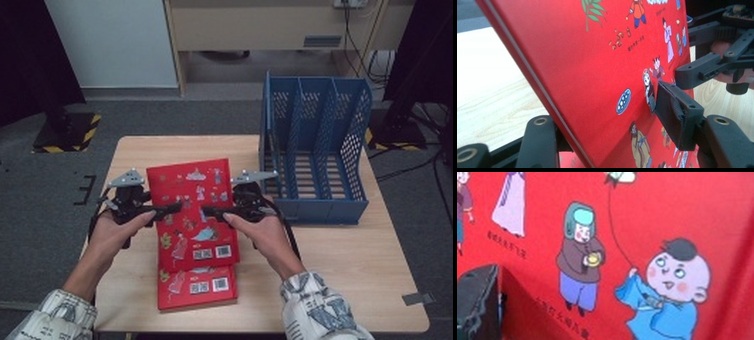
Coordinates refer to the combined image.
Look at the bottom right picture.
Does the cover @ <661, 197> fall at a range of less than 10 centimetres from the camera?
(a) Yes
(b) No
a
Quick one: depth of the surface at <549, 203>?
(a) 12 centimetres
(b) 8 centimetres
b
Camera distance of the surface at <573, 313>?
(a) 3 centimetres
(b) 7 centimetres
b
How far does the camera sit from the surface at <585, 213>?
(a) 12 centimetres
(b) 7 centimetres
b
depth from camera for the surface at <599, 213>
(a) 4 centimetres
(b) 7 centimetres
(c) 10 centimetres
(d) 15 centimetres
b
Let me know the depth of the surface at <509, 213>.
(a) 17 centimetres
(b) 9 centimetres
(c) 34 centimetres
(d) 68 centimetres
b
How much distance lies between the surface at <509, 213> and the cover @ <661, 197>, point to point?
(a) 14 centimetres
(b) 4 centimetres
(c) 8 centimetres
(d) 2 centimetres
b
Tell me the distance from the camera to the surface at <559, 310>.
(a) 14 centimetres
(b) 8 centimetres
b
